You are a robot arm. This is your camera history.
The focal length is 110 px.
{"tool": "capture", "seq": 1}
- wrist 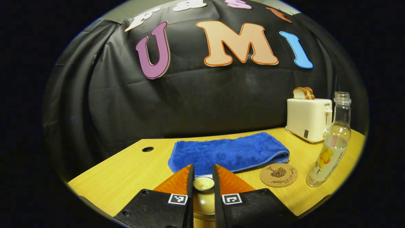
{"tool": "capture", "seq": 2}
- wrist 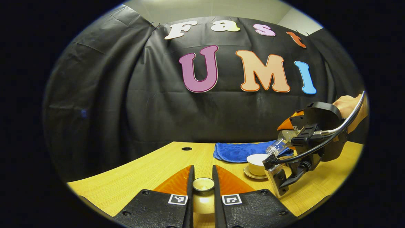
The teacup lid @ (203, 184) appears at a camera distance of 9 cm.
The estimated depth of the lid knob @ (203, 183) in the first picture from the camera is 10 cm.
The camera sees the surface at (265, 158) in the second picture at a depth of 25 cm.
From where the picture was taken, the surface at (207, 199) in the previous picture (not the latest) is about 8 cm away.
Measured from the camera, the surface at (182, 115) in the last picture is 69 cm away.
